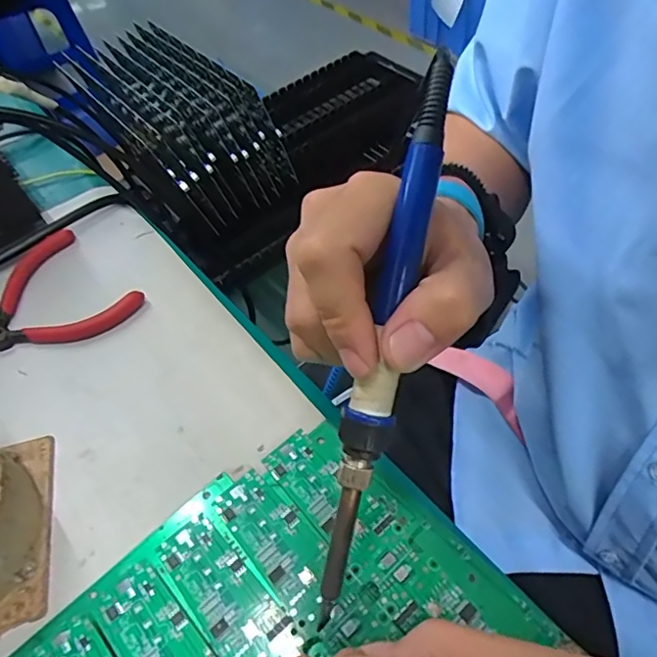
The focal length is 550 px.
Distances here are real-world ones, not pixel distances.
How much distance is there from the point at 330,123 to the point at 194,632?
66.8 centimetres

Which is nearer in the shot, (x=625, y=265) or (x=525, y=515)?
(x=625, y=265)

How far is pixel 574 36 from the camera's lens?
25.7 centimetres

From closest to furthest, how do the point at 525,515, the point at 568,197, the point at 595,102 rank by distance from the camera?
the point at 595,102 → the point at 568,197 → the point at 525,515

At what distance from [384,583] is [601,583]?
24.7 cm

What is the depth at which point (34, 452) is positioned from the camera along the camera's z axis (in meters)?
0.274

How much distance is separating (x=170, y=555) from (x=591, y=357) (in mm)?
251

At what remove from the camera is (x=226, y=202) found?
2.058 ft

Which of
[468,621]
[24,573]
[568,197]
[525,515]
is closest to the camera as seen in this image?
[468,621]

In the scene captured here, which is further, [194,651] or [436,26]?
[436,26]

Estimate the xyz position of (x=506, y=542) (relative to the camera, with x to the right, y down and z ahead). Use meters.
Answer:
(0.131, 0.158, 0.403)

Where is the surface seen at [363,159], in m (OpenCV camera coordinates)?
(0.052, -0.250, 0.808)

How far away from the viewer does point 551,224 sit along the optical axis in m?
0.311

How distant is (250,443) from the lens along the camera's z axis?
274mm

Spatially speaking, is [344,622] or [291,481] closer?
[344,622]

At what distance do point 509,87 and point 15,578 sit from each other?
36.1 cm

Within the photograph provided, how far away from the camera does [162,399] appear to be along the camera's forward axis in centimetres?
29.1

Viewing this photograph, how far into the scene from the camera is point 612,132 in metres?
0.261

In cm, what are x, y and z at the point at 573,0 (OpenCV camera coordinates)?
(11.2, -15.0, 25.1)

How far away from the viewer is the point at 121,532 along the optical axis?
0.826ft

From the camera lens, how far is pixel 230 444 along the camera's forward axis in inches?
10.81

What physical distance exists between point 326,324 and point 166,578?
13.1cm

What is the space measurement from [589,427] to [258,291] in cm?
45.0
